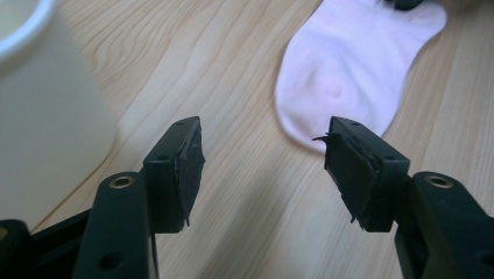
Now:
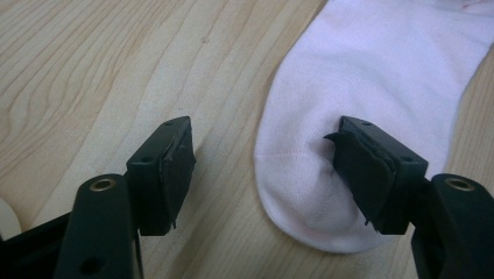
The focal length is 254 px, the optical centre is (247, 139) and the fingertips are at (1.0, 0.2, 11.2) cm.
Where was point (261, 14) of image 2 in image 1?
[273, 10]
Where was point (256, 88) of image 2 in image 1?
[271, 56]
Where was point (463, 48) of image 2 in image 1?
[408, 44]
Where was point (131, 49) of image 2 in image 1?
[181, 23]
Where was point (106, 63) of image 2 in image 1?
[164, 30]
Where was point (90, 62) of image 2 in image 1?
[152, 28]
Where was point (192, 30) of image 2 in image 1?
[225, 16]
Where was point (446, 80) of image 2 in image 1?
[398, 62]
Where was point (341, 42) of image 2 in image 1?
[330, 31]
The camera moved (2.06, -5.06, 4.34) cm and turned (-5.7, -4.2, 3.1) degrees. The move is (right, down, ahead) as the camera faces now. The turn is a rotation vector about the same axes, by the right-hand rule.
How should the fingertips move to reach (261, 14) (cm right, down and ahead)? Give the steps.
Match in image 1: (273, 10)
Lens distortion: small
Corrected for the turn = (273, 10) rotated by (5.7, 4.2, -3.1) degrees = (286, -27)
Parallax in y = -27 - 14 = -41 px
Pixels from centre = -27 - 139 = -166 px
Depth = (focal length * move down - pixels from centre * move ahead) / parallax = (254 * (-5.06) - (-166) * 4.34) / (-41) = (-1285.24 - (-720.44)) / (-41) = -564.8 / (-41) = 13.8 cm
Right of the camera = (x - centre x) * depth / focal length = (261 - 247) * 13.8 / 254 = 0.8 cm
Down from the camera = (y - centre y) * depth / focal length = (14 - 139) * 13.8 / 254 = -6.8 cm
Offset = (right, down, depth) - fingertips = (0.8, -6.8, 13.8) - (1.0, 0.2, 11.2) = (-0.2, -7.0, 2.6) cm
Is that point where the fingertips would close? no
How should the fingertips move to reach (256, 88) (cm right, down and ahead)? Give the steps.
Match in image 1: (271, 56)
Lens distortion: small
Corrected for the turn = (271, 56) rotated by (5.7, 4.2, -3.1) degrees = (286, 24)
Parallax in y = 24 - 88 = -64 px
Pixels from centre = 24 - 139 = -115 px
Depth = (focal length * move down - pixels from centre * move ahead) / parallax = (254 * (-5.06) - (-115) * 4.34) / (-64) = (-1285.24 - (-499.1)) / (-64) = -786.14 / (-64) = 12.3 cm
Right of the camera = (x - centre x) * depth / focal length = (256 - 247) * 12.3 / 254 = 0.4 cm
Down from the camera = (y - centre y) * depth / focal length = (88 - 139) * 12.3 / 254 = -2.5 cm
Offset = (right, down, depth) - fingertips = (0.4, -2.5, 12.3) - (1.0, 0.2, 11.2) = (-0.6, -2.7, 1.1) cm
Is that point where the fingertips would close? no
